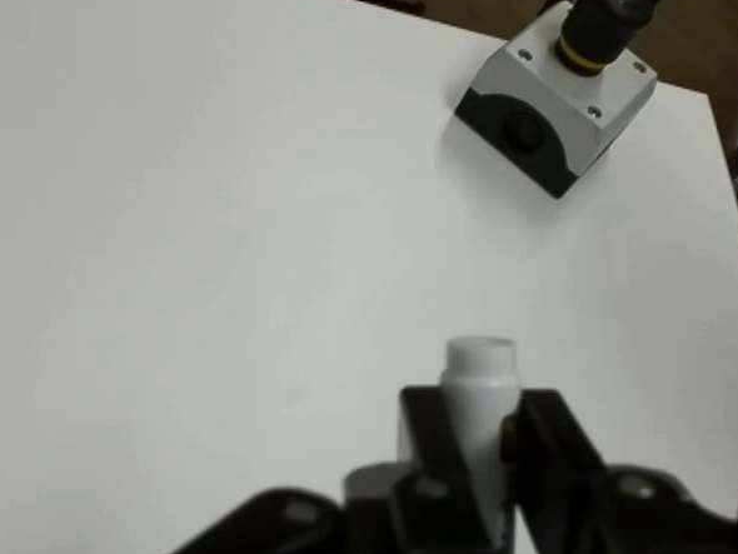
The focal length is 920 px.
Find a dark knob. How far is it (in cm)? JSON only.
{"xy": [602, 20], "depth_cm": 46.6}
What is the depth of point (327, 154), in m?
0.486
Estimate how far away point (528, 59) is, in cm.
49.1
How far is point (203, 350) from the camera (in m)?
0.407
